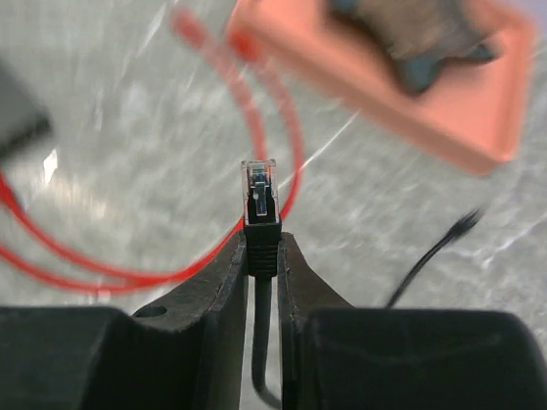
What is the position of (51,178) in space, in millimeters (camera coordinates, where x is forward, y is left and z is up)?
(293, 169, 20)

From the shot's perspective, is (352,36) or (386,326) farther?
(352,36)

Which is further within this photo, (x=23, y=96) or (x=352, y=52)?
(x=352, y=52)

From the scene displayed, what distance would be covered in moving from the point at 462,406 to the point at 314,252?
32.4 cm

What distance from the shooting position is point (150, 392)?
1.91 inches

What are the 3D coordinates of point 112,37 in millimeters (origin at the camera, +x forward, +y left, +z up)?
(331, 141, 146)

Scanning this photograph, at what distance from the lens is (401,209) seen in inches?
15.54

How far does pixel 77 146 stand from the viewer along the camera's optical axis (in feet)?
0.997

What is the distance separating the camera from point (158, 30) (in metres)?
0.347

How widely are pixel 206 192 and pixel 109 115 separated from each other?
0.102m

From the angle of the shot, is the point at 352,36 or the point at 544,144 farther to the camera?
the point at 544,144

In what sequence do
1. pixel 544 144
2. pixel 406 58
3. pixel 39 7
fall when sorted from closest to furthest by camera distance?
pixel 39 7 → pixel 406 58 → pixel 544 144

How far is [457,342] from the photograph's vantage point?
0.032 metres

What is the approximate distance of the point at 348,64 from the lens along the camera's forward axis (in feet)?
1.280

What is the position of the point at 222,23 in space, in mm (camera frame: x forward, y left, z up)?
(371, 50, 177)

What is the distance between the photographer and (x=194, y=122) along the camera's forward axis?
34.0cm

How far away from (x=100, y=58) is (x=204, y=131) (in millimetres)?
106

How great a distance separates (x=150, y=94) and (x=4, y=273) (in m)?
0.177

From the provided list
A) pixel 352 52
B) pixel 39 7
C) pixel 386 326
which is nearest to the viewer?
pixel 386 326

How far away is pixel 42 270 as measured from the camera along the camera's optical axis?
0.914 feet

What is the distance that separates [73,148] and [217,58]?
0.153 metres

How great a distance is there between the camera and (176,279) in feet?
1.007

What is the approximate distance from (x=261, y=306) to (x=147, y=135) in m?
0.229
